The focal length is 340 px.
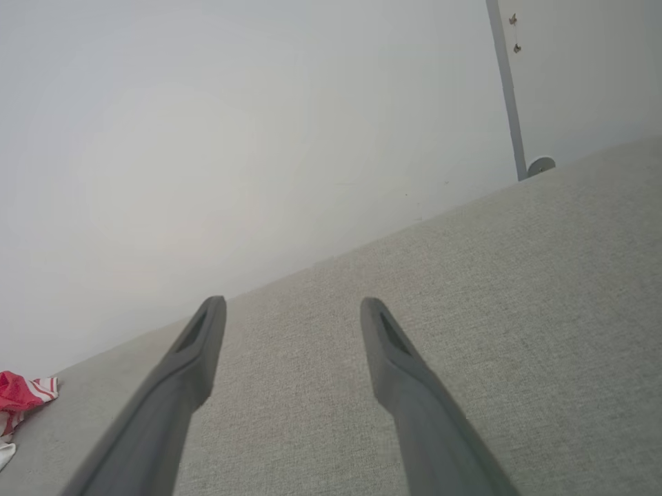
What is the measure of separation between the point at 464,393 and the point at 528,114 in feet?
1.702

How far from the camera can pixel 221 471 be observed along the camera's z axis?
0.222 metres

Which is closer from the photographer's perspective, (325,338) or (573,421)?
(573,421)

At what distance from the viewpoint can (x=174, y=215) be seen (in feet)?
1.854

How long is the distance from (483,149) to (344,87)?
0.746 feet

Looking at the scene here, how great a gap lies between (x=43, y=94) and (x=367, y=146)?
486 millimetres

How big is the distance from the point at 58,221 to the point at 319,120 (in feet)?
1.608

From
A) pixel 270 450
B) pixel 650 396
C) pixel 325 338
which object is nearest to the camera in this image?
pixel 650 396

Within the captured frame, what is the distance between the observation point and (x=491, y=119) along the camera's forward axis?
52.4cm

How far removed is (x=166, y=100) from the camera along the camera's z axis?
1.589 feet

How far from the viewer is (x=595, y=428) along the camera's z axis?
17.2 cm

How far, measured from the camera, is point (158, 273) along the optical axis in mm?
619

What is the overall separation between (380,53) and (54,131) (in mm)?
499

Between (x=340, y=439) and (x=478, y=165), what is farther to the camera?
(x=478, y=165)

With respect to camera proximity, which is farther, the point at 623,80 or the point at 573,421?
the point at 623,80

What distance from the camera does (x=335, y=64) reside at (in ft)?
1.575

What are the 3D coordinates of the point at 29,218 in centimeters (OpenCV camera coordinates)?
(-54.1, -5.6, 55.0)

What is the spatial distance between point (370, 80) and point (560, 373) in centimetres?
42.6

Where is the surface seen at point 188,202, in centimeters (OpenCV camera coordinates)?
(-23.9, -7.8, 55.6)

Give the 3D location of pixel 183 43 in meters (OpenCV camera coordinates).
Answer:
(-0.199, -0.277, 0.454)

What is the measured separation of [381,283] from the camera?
332 millimetres

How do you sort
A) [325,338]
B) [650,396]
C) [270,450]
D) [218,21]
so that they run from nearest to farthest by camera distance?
[650,396] → [270,450] → [325,338] → [218,21]

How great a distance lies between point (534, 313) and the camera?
23.9cm
